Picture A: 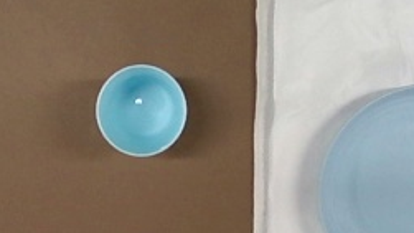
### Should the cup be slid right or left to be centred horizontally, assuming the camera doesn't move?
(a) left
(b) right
b

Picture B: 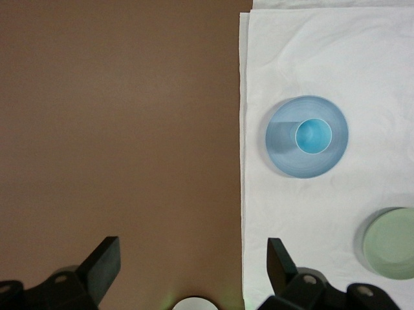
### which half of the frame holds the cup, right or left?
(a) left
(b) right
b

